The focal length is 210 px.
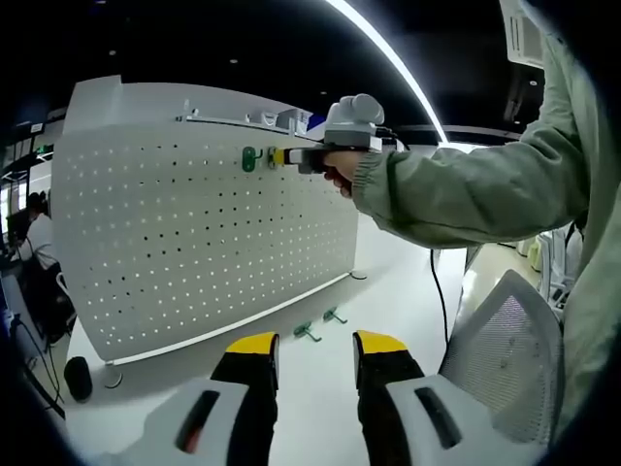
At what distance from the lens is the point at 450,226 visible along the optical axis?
185mm

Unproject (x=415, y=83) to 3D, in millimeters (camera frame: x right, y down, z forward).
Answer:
(1401, -2104, 1972)

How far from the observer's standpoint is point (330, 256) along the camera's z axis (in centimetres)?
55.0

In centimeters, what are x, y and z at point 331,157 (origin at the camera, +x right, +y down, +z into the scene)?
(2.3, -10.3, 25.1)

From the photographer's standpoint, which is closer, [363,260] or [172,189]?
[172,189]

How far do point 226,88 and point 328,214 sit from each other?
120.73 inches

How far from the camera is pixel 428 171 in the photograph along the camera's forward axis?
0.182 metres

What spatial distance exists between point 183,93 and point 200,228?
113.80 inches

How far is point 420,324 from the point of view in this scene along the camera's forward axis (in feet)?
1.222

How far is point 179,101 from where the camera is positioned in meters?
1.818

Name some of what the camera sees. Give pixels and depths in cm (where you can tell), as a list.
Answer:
- black cylinder (78, 377)
- white pegboard (194, 233): 27.8 cm
- white table (320, 398): 21.8 cm

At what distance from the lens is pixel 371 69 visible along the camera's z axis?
2.221 m

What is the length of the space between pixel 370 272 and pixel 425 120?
4993mm

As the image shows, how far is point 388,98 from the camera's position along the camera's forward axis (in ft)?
10.255

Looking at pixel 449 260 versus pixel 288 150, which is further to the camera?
pixel 449 260

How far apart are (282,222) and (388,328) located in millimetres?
307

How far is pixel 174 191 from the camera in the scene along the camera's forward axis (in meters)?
0.241

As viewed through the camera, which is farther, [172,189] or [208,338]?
[208,338]
